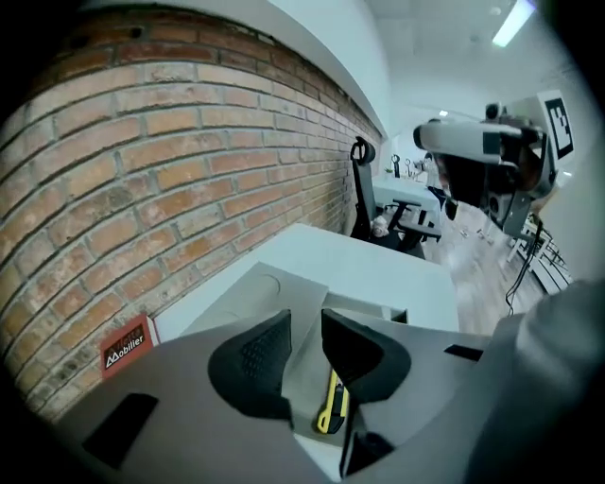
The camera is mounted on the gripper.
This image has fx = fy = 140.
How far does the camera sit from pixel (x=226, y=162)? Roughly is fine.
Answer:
30 centimeters
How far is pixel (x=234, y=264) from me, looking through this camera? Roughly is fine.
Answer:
40 centimeters
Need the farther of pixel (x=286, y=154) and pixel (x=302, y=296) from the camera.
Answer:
pixel (x=286, y=154)
